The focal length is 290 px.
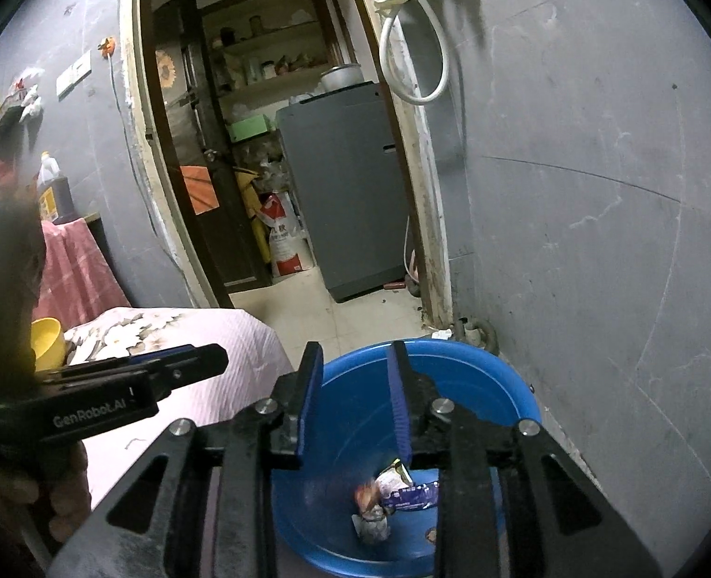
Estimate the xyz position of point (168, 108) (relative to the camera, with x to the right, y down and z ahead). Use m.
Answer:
(-1.030, -0.989, 1.097)

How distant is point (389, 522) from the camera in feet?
1.124

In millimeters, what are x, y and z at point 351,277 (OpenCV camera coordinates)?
(-16, -49, 1233)

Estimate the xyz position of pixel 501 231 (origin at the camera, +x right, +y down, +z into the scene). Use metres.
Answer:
(0.361, -0.139, 0.633)

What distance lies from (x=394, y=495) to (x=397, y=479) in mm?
33

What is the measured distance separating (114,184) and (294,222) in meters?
1.110

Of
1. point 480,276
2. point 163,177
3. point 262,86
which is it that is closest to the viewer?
point 163,177

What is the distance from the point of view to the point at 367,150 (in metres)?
1.005

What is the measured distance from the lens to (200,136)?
1211 millimetres

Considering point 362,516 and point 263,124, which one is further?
point 263,124

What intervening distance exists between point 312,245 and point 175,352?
1021 mm

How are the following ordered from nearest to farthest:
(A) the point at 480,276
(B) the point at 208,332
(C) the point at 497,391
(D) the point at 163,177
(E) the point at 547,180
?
1. (C) the point at 497,391
2. (B) the point at 208,332
3. (E) the point at 547,180
4. (D) the point at 163,177
5. (A) the point at 480,276

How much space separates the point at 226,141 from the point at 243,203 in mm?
385

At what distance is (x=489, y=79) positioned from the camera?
1.431 ft

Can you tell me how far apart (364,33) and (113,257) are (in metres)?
1.501

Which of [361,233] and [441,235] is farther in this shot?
[361,233]

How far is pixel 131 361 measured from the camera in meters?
0.126

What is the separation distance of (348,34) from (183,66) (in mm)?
1003

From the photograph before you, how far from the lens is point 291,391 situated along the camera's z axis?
0.291ft

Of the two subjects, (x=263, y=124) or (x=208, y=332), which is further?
(x=263, y=124)

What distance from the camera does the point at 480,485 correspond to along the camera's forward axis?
48mm

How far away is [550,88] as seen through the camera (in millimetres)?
300

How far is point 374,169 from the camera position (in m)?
1.043
